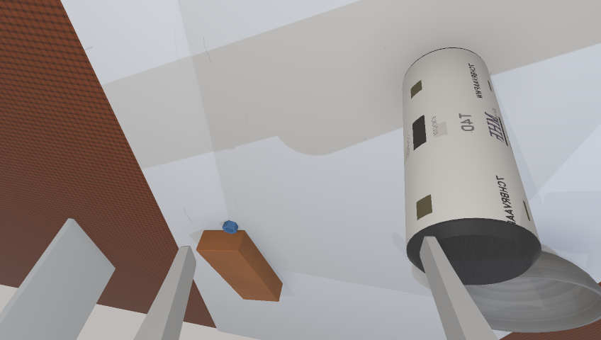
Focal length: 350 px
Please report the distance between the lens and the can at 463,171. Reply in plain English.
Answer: From the viewpoint of this photo, the can at 463,171 is 15.0 cm away.
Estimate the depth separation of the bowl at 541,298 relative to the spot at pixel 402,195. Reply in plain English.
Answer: Depth-wise, the bowl at 541,298 exceeds the spot at pixel 402,195 by 6.2 cm.
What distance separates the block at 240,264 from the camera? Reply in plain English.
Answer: In camera coordinates, the block at 240,264 has a depth of 44.7 cm.
